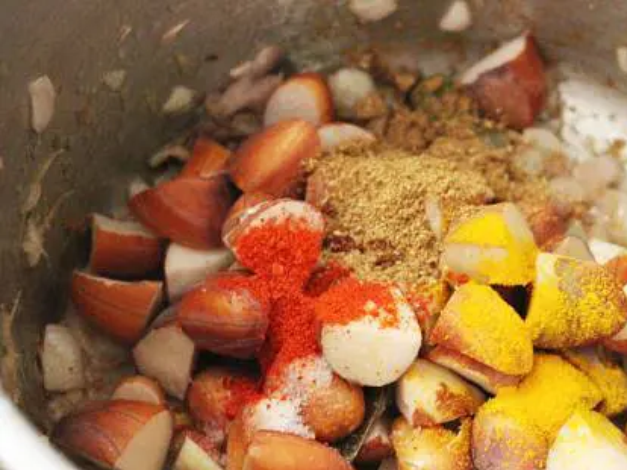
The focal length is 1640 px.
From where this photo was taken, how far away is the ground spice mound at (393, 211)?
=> 387 millimeters
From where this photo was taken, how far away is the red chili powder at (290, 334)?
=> 374 millimeters
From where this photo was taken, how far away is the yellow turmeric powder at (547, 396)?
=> 370 millimeters
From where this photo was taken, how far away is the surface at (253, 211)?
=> 382 millimeters
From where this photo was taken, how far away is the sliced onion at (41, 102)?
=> 383 millimeters
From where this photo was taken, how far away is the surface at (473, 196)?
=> 393 millimeters
